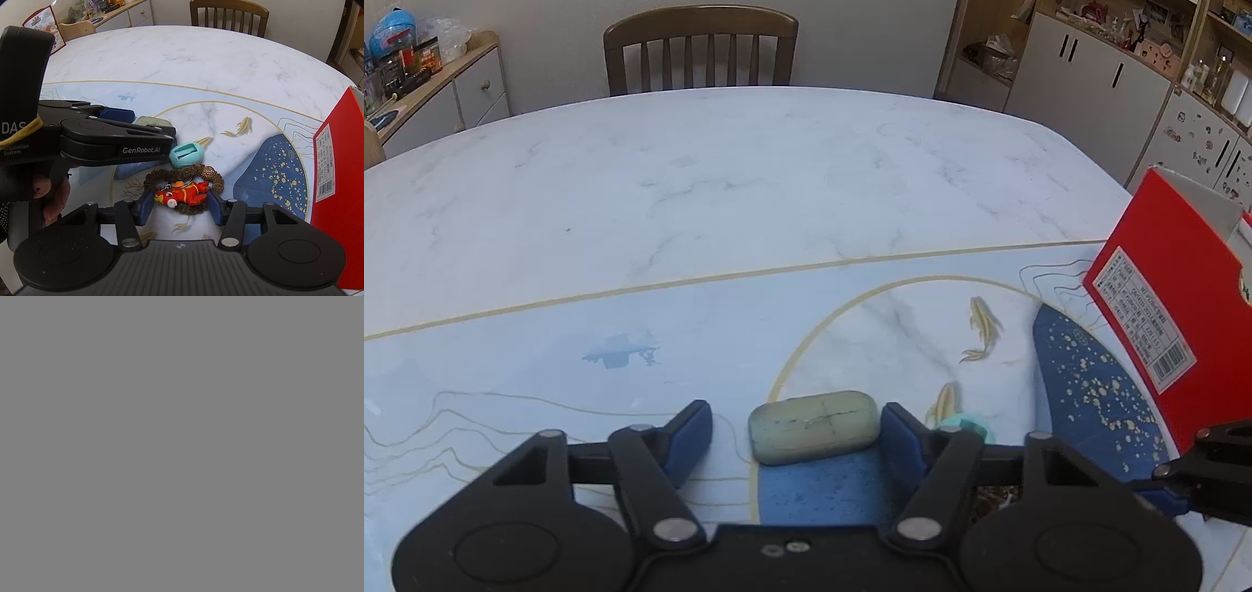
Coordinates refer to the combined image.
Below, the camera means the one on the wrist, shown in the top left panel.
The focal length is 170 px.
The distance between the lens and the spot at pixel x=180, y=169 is 7.1 inches.
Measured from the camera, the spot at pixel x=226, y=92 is 10.0 inches away.
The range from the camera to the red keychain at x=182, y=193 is 5.6 inches.
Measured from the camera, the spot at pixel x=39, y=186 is 3.0 inches away.
